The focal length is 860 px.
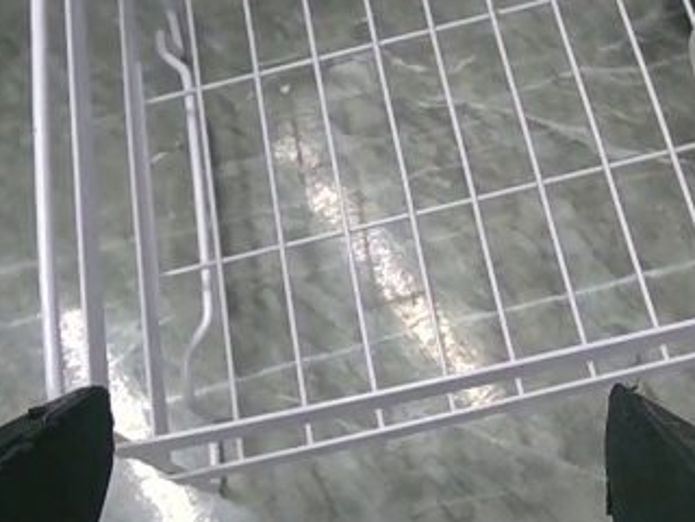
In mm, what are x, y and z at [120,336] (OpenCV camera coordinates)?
(-103, 34, 391)

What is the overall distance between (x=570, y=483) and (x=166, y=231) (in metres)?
0.216

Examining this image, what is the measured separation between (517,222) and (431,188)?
4.3 centimetres

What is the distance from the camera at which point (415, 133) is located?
0.405 metres

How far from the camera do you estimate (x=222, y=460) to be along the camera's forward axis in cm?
35.9

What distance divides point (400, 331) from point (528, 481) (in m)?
0.083

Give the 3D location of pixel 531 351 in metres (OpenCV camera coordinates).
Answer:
(0.077, 0.038, 0.354)

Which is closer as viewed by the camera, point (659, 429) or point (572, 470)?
point (659, 429)

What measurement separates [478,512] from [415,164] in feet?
0.525

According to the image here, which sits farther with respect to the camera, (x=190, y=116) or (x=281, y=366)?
(x=190, y=116)

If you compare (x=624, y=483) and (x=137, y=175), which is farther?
(x=137, y=175)

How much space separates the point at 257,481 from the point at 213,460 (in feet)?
0.067

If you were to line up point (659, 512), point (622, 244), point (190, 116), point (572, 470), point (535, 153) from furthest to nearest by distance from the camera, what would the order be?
1. point (190, 116)
2. point (535, 153)
3. point (622, 244)
4. point (572, 470)
5. point (659, 512)

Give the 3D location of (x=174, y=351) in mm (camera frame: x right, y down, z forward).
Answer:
(-77, 41, 384)

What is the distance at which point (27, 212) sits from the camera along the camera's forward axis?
427 mm

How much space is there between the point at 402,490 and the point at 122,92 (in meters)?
0.247

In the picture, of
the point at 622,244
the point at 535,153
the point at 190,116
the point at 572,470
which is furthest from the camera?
the point at 190,116

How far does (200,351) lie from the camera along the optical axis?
0.381 metres

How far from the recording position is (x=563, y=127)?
0.393 m

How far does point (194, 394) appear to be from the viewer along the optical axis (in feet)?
1.221

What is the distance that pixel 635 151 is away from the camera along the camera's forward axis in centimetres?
38.2

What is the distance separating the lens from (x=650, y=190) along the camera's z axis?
373 millimetres

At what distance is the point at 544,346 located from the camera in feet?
1.162
